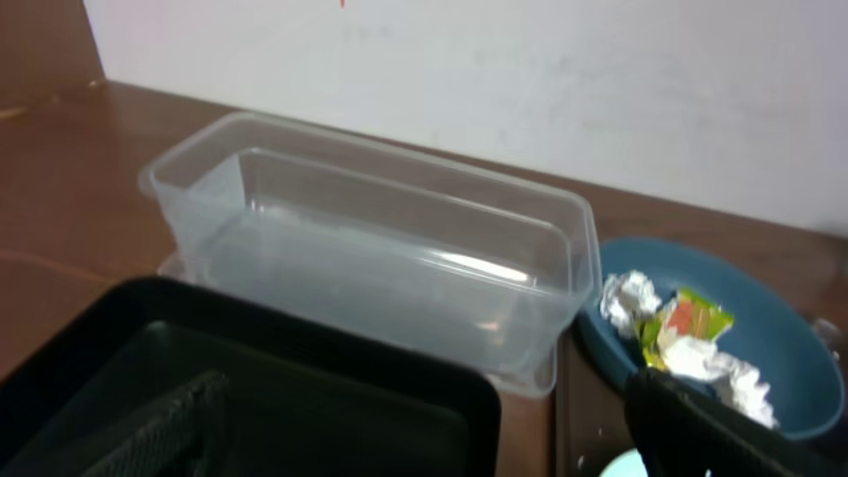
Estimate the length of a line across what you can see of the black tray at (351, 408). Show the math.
Physical size ~ 26.8 cm
Edge pixels: (12, 375), (483, 378)
Size in the image = sqrt((483 - 12)**2 + (378 - 375)**2) = 471 px
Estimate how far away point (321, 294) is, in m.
0.323
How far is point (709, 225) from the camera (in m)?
0.569
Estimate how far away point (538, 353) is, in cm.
31.3
